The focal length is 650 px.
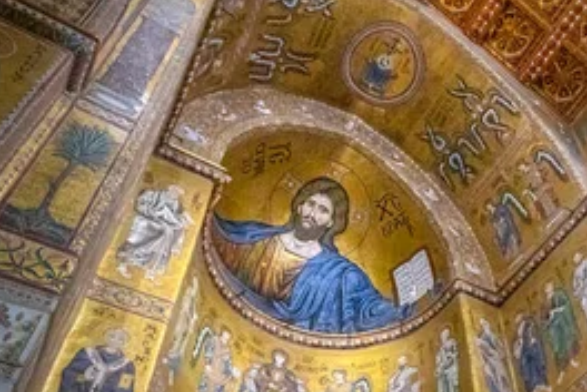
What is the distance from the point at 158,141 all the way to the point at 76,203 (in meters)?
3.97

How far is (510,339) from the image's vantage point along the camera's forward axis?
10.6 metres

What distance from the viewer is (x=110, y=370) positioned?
6.88 meters

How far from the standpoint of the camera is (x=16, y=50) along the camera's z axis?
17.6ft

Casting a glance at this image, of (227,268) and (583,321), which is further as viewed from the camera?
(227,268)

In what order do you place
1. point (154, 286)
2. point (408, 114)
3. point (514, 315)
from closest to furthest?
point (154, 286) → point (514, 315) → point (408, 114)

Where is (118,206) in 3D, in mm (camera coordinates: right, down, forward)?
(-1647, 125, 6741)

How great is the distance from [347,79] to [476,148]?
9.71 feet

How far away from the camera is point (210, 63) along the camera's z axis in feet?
39.3

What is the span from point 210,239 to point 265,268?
1.47 meters

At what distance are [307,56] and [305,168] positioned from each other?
2180 millimetres

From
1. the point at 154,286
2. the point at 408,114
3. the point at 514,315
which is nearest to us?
the point at 154,286

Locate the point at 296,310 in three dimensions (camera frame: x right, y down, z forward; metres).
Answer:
(0.10, 2.15, 12.15)

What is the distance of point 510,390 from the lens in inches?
385

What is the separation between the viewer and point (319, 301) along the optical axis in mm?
12499

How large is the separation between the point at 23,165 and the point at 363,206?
9050mm

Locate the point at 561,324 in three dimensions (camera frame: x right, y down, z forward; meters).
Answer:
(4.25, 2.02, 9.71)

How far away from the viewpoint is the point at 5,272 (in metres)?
4.70

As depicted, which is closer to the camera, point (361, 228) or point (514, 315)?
point (514, 315)

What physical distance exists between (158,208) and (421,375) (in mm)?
5113

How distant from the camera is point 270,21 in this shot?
40.8 ft

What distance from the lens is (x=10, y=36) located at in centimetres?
543
